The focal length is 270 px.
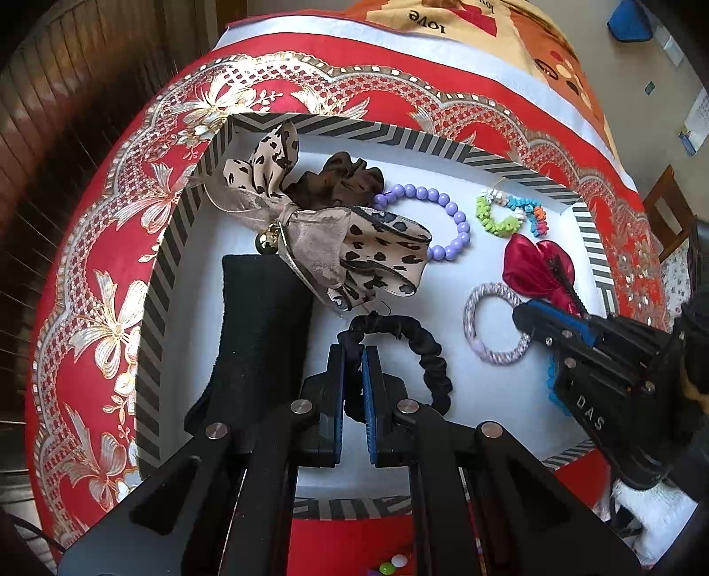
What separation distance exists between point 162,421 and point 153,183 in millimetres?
175

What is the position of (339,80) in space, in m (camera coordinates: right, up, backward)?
(-0.011, 0.195, -0.201)

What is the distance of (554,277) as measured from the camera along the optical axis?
0.547 ft

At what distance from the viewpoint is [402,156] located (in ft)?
0.620

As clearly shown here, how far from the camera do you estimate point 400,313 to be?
0.156 m

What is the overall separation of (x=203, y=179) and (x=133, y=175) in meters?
0.107

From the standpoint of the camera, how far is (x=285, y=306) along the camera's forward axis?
114 millimetres

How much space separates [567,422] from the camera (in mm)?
146

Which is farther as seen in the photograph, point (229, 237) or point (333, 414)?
point (229, 237)

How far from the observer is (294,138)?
154 millimetres

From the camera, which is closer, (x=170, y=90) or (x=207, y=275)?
(x=207, y=275)

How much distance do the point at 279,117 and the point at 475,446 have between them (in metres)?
0.208

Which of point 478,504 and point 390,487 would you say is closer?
point 478,504

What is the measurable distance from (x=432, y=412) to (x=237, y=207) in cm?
13.4

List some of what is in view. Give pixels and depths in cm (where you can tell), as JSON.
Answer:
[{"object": "leopard-print bow", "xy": [336, 239], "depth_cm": 10.6}, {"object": "brown scrunchie", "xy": [341, 181], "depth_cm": 15.6}, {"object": "multicolour bead bracelet", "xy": [392, 563]}, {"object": "black scrunchie", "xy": [421, 350], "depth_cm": 14.1}, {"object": "grey braided hair band", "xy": [487, 319]}]

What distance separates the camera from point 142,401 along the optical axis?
0.088 metres

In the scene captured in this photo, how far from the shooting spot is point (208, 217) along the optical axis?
0.147m

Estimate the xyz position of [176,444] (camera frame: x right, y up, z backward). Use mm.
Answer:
(-89, -79, -102)
